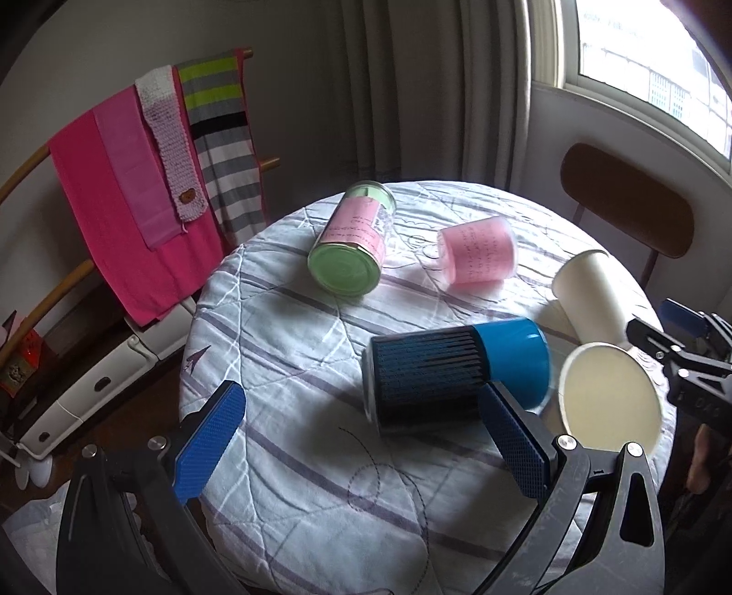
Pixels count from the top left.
estimated 3D distance, the green-and-pink can near (352,245) to the pink plastic cup near (478,256): 111 mm
lens-to-blue metal cup near (458,366) distance: 140 mm
nearer to lens (the point at (404,369) / the green-and-pink can near (352,245)): The point at (404,369)
